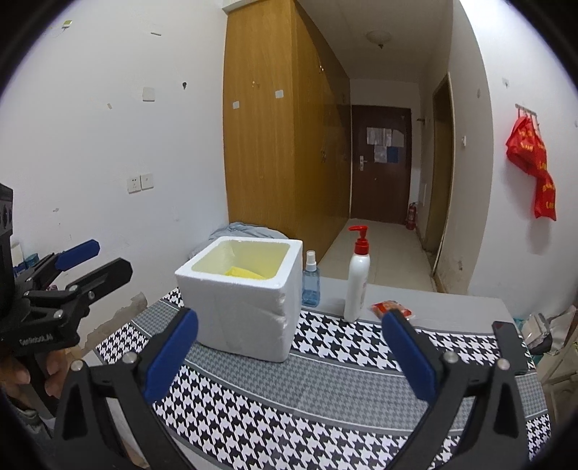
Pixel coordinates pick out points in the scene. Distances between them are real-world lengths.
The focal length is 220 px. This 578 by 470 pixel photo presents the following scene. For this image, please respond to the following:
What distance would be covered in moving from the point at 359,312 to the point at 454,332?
0.752ft

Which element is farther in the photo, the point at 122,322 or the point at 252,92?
the point at 252,92

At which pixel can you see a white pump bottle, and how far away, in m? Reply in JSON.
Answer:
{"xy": [356, 282], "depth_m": 0.398}

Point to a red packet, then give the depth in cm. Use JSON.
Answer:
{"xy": [380, 306], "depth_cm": 44.5}

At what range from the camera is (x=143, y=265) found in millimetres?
1081

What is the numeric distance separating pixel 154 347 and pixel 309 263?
1.333 ft

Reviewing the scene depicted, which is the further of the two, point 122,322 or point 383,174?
point 383,174

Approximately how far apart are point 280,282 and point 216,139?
5.066ft

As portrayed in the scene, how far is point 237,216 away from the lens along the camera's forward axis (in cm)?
174.3

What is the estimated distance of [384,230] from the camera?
10.678 ft

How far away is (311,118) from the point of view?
156.5 centimetres

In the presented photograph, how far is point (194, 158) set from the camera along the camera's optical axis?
1315 millimetres

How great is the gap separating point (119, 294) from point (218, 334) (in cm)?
101.2

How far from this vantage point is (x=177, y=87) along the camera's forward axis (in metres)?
1.005

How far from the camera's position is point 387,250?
2585 mm

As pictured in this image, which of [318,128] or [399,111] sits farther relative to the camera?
[399,111]

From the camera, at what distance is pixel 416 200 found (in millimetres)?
3282

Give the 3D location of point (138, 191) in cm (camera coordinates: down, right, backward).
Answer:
(-29.9, -82.8, -98.4)

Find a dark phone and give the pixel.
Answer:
(509, 343)

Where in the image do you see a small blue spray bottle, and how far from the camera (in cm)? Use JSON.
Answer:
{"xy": [311, 280], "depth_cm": 47.1}

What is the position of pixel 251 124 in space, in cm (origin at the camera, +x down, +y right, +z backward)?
(-87.0, -26.8, -139.8)
